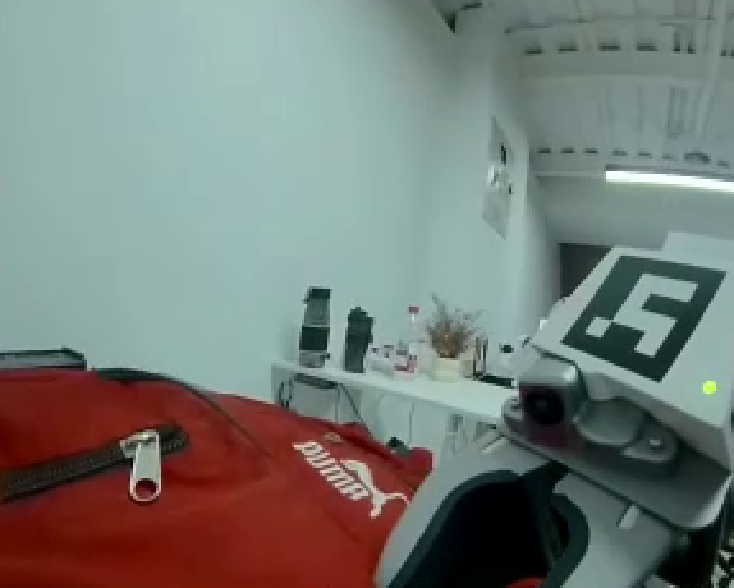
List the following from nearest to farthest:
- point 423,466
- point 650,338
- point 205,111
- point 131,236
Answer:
point 650,338, point 423,466, point 131,236, point 205,111

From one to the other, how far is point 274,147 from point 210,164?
0.247 m

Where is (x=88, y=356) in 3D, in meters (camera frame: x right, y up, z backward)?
(-0.612, -0.105, -0.719)

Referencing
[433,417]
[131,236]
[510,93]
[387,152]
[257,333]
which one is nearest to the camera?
[131,236]

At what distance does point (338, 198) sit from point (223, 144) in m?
0.507

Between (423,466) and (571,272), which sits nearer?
(423,466)

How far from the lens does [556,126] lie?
11.454 feet

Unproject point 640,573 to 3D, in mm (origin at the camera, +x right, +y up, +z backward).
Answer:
(92, -80, -90)

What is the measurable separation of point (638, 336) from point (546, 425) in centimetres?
5.1

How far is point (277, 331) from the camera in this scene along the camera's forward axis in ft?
4.003

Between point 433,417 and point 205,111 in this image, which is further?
point 433,417

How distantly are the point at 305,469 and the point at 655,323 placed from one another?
19.2cm

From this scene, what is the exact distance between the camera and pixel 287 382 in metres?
1.217

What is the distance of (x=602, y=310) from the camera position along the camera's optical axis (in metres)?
0.163

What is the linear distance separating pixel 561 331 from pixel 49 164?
0.925 m

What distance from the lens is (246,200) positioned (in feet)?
3.622

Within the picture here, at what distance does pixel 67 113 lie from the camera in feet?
2.262

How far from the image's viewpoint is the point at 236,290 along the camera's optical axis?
1.082m

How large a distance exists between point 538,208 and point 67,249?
4432mm

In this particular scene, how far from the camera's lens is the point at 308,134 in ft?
4.285

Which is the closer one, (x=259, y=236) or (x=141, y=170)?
(x=141, y=170)

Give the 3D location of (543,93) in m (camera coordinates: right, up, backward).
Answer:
(1.383, 1.630, -3.025)

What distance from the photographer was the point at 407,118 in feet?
6.080
